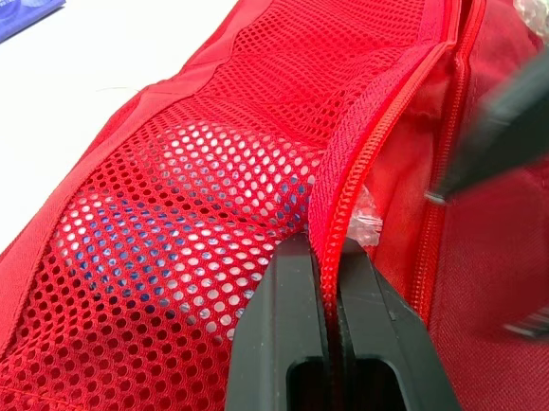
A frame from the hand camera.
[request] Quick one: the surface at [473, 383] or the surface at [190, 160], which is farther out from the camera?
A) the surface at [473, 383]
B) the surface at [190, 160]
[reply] B
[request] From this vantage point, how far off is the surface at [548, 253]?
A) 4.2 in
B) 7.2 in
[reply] A
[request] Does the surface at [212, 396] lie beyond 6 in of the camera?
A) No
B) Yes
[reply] A
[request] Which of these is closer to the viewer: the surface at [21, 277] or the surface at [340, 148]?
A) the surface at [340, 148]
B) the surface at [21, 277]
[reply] A
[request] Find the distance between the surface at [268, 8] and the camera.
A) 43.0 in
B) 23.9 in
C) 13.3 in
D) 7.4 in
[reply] D
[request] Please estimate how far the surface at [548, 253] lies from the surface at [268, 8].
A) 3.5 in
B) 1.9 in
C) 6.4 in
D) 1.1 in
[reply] C
